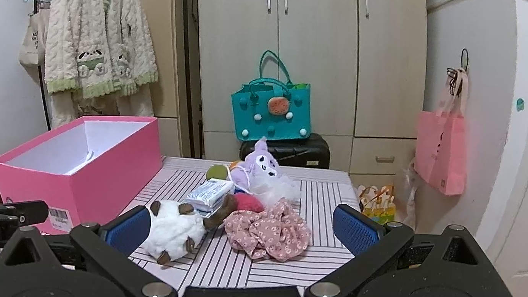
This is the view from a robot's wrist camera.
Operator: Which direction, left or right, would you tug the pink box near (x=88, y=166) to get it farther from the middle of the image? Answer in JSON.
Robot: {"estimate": "left"}
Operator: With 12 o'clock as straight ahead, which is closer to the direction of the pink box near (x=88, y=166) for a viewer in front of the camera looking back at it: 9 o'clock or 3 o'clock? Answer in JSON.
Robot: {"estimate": "3 o'clock"}
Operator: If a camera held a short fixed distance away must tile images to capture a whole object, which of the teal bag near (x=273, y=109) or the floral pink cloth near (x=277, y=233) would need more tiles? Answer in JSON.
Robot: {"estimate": "the teal bag"}
